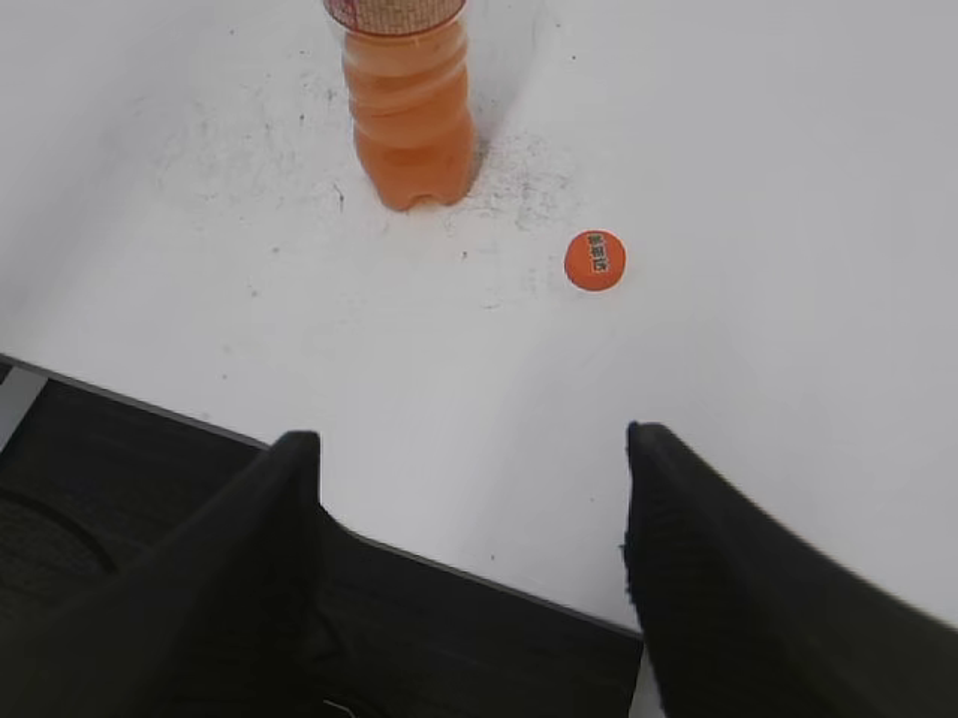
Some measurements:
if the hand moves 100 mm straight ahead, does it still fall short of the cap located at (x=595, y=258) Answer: yep
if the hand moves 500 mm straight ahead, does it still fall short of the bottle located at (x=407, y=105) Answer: nope
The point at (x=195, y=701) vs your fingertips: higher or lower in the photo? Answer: In the photo, the point at (x=195, y=701) appears lower than the fingertips.
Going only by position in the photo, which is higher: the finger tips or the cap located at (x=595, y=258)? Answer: In the photo, the cap located at (x=595, y=258) appears higher than the finger tips.
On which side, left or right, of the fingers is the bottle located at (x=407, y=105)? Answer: It's left for the bottle located at (x=407, y=105).
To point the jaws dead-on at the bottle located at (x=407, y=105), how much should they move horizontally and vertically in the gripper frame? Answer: Move 0.024 m left and 0.031 m up.
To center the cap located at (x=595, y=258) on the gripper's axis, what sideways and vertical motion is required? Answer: You'd move 0.061 m right and 0.040 m down.
